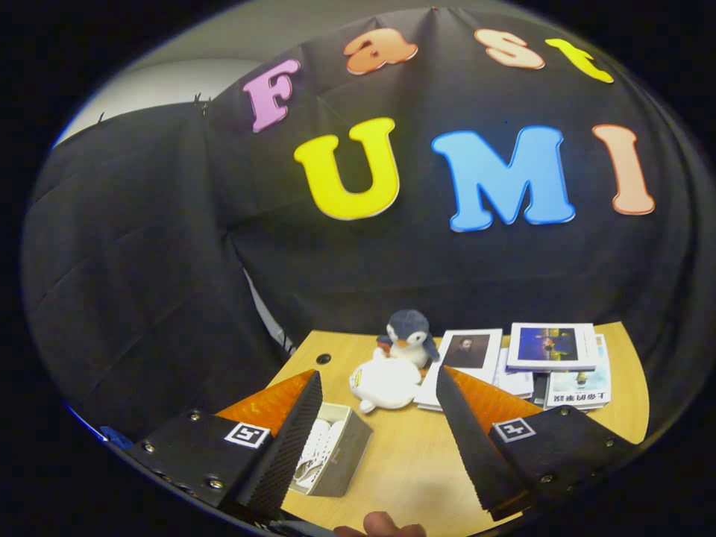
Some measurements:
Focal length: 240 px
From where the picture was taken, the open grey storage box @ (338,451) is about 31.3 cm away.
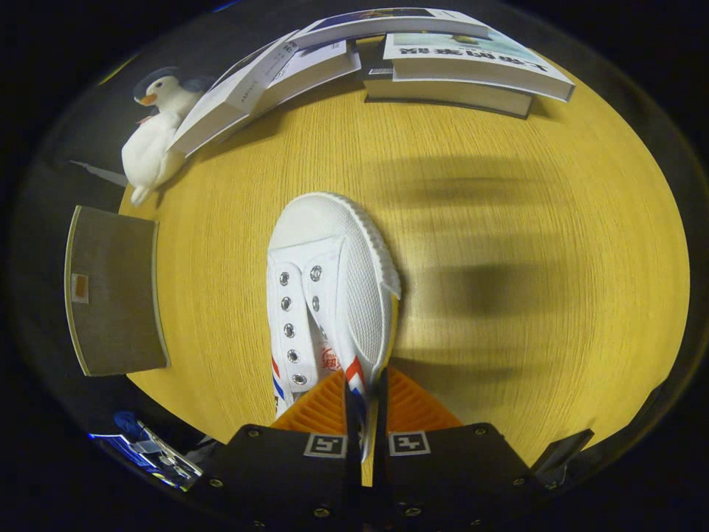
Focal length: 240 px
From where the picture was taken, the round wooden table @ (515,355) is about 11.6 cm away.
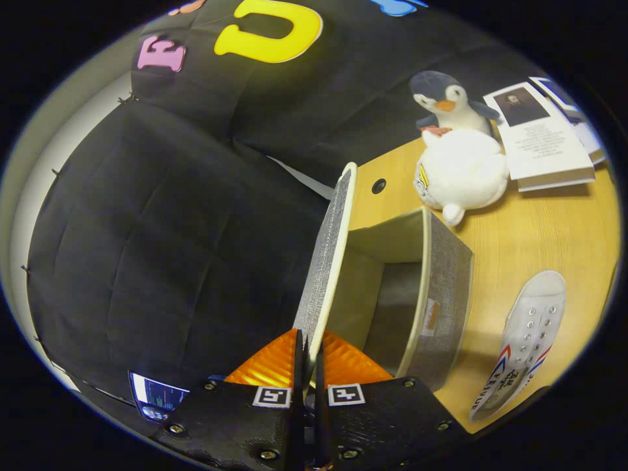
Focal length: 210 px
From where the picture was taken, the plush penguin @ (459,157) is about 25.6 cm away.
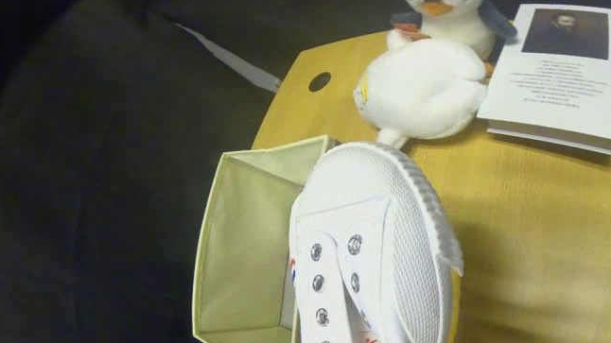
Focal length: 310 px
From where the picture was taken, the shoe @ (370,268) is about 11.9 cm away.
